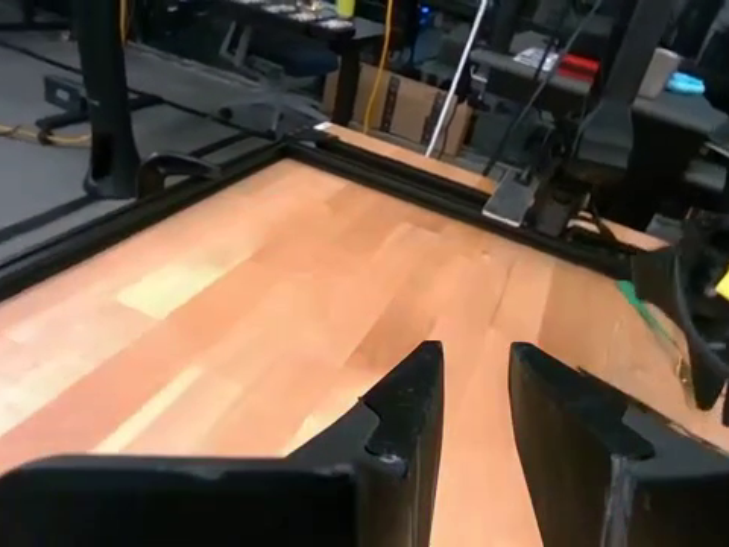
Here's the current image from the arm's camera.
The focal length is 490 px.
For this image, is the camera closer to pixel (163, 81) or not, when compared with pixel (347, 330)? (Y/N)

N

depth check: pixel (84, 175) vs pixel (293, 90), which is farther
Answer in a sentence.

Of the two, pixel (84, 175) and pixel (293, 90), the farther is pixel (293, 90).

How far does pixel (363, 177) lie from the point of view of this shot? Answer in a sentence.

Pixel (363, 177) sits 0.66 m from the camera.

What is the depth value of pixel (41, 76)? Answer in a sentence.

The scene depth at pixel (41, 76) is 3.13 m.

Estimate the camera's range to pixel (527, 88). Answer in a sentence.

Relative to the camera, pixel (527, 88) sits at a depth of 0.85 m.

